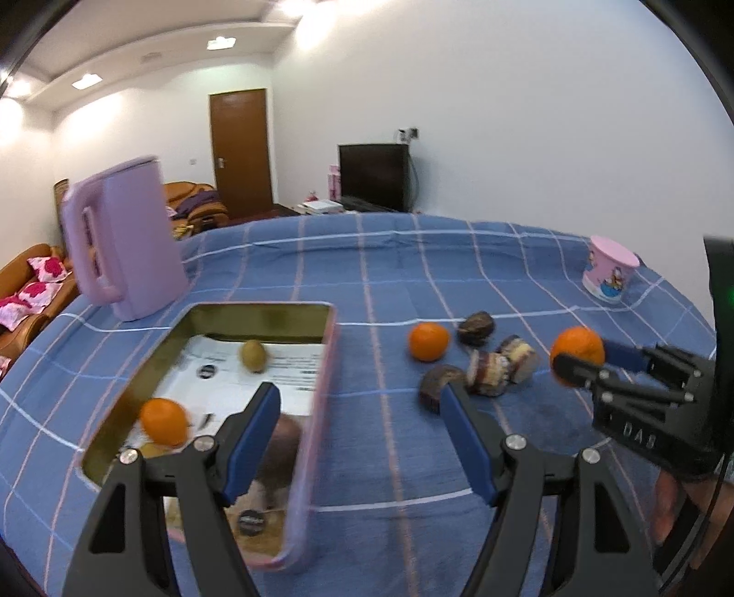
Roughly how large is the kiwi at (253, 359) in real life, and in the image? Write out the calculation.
Physical size: about 2.8 cm
Opposite edges: (253, 339), (253, 373)
Size in the image = 373 - 339 = 34 px
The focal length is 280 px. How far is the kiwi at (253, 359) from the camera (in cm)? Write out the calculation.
Distance from the camera = focal length * physical size / size in the image = 280 * 2.8 / 34 = 23.1 cm
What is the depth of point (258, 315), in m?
0.246
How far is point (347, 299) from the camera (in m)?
0.331
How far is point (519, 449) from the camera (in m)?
0.065
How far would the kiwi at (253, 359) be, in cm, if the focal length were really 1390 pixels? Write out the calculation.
Distance from the camera = focal length * physical size / size in the image = 1390 * 2.8 / 34 = 114.5 cm
